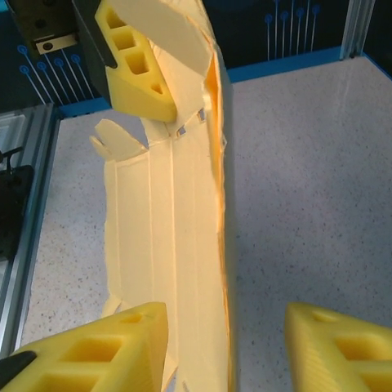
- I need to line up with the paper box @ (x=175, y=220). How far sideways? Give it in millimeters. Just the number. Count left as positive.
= +30
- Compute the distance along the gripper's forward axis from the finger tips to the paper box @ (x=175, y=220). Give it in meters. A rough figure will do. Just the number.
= 0.10
